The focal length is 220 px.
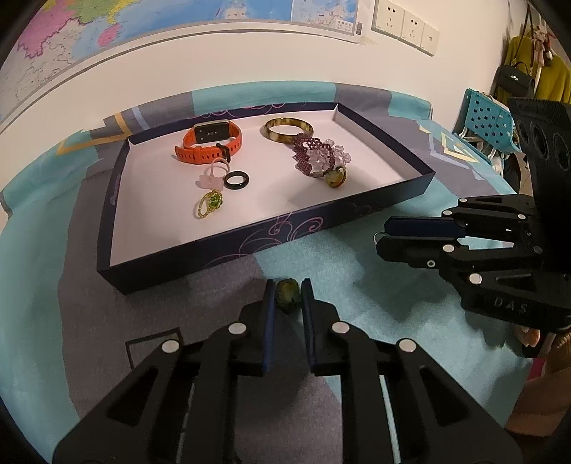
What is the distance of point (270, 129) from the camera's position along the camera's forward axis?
0.867 ft

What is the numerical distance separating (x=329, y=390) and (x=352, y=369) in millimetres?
58

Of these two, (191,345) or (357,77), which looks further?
(357,77)

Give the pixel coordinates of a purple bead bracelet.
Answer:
[314, 157]

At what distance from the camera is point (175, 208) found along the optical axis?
0.166m

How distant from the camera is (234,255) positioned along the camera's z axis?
13.8 cm

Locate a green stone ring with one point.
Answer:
[287,301]

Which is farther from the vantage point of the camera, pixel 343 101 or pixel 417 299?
pixel 343 101

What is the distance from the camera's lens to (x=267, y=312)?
91 mm

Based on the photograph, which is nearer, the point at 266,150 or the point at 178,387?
the point at 178,387

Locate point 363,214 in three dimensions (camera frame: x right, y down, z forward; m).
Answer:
(0.064, -0.013, 0.177)

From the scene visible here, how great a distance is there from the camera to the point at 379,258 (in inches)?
6.08

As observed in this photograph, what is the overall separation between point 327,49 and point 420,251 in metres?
0.385

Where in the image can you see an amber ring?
(335, 177)

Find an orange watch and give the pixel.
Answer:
(209, 142)

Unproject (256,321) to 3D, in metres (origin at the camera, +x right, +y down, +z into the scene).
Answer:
(-0.013, 0.038, 0.086)

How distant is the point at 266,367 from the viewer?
0.227ft

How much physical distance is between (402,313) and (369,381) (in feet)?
0.305

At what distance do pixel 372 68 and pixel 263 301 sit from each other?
1.626 ft

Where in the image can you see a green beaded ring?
(209, 203)

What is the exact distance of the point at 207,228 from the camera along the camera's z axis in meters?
0.155

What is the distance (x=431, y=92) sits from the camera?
458 millimetres

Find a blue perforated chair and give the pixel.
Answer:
(485,118)
